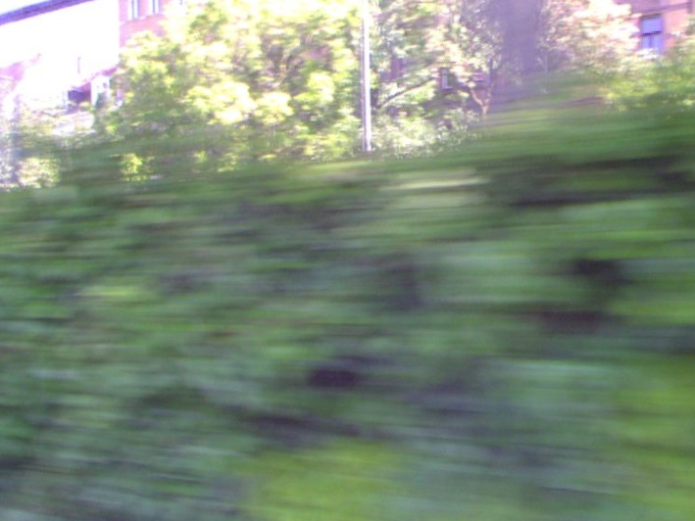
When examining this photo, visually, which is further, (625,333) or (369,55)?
(369,55)

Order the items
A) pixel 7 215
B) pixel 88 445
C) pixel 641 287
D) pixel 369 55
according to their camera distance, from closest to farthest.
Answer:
1. pixel 641 287
2. pixel 88 445
3. pixel 369 55
4. pixel 7 215

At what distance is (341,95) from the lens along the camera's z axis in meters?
3.50

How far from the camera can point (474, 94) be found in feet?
12.8

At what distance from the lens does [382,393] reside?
3.09 metres

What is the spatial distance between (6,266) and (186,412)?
88 cm

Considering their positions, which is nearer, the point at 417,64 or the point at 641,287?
the point at 641,287

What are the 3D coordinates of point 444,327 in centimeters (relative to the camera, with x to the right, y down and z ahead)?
(27, 18, 265)

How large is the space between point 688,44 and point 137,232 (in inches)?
75.4

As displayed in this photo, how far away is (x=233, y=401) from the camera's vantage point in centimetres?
306

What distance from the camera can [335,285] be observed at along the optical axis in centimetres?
320

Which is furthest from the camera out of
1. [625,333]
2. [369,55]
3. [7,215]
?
[7,215]

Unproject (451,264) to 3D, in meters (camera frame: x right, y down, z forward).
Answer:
(0.27, 0.01, 2.52)

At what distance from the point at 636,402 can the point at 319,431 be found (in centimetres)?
104

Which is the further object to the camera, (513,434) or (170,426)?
(170,426)

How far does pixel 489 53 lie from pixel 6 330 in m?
1.93

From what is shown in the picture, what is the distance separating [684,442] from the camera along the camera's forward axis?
8.57 feet

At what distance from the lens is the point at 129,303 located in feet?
9.77

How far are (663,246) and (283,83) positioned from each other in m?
1.73

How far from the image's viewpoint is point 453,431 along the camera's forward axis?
272 cm

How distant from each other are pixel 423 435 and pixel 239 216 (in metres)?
0.90

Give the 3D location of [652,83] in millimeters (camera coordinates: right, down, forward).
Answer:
(796, -443, 2554)

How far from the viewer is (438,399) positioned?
2697 millimetres
